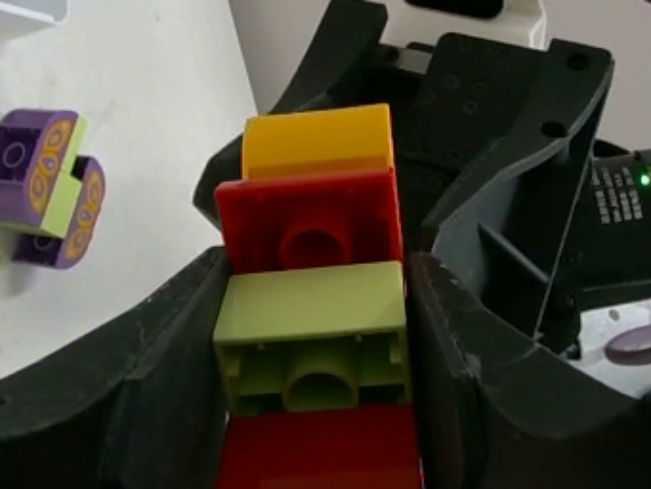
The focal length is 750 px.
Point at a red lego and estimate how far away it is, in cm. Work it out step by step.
Pixel: (285, 224)
Opposite edges: (222, 229), (397, 214)
Span in pixels = √((397 − 222)² + (229 − 214)²) = 176 px
Real span ≈ 3.3 cm
Depth = focal length × real span ÷ span in pixels = 750 × 3.3 ÷ 176 = 14.1 cm
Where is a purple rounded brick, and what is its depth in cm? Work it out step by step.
Pixel: (29, 144)
Opposite edges: (6, 223), (46, 112)
Span in pixels = √((46 − 6)² + (223 − 112)²) = 118 px
Real span ≈ 5.9 cm
Depth = focal length × real span ÷ span in pixels = 750 × 5.9 ÷ 118 = 37.5 cm
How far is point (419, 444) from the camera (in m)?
0.122
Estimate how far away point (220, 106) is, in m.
0.709
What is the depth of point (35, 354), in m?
0.397
